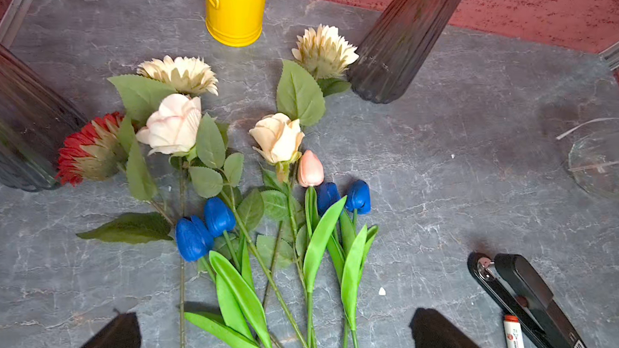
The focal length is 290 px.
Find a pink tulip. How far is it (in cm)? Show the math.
Location: (310, 168)
Opposite edges: (311, 150), (311, 186)
Size in the image = 186 − 150 = 36 px
True size ≈ 4.4 cm
Distance from the camera = focal length × true size ÷ size in the image = 290 × 4.4 ÷ 36 = 35.4 cm
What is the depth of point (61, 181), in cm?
30.6
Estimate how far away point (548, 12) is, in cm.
58.5
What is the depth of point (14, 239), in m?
0.308
